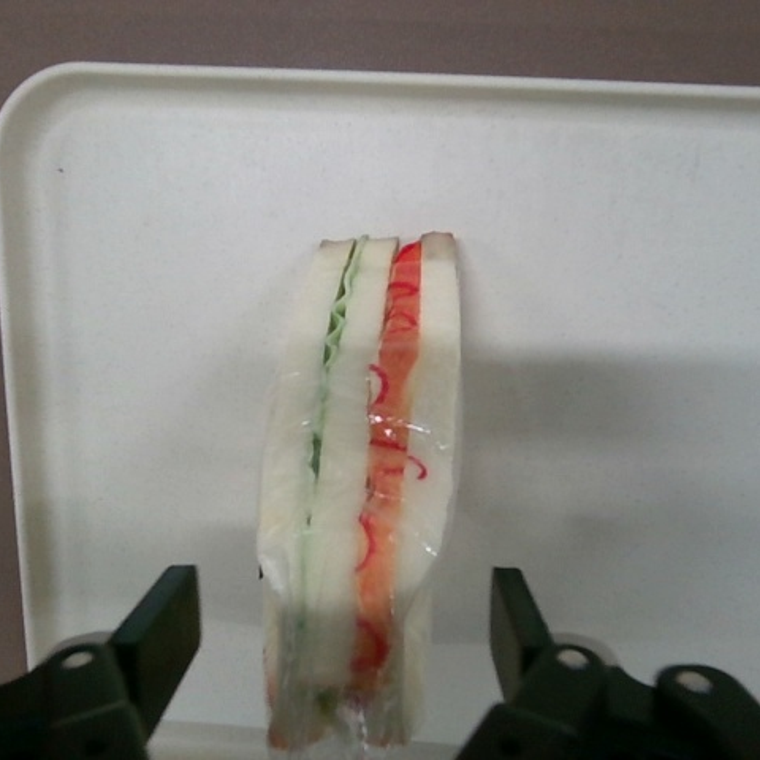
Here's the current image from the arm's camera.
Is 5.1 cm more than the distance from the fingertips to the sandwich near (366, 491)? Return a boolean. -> true
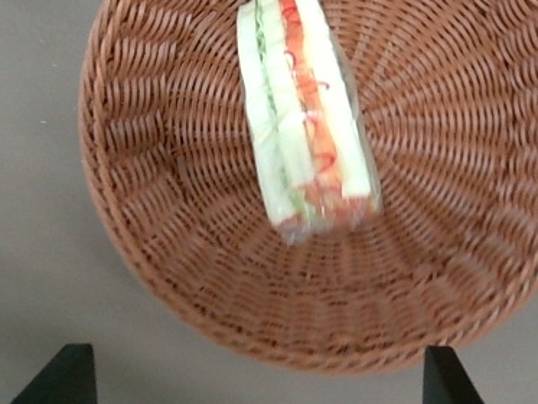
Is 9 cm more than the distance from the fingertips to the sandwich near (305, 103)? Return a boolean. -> false
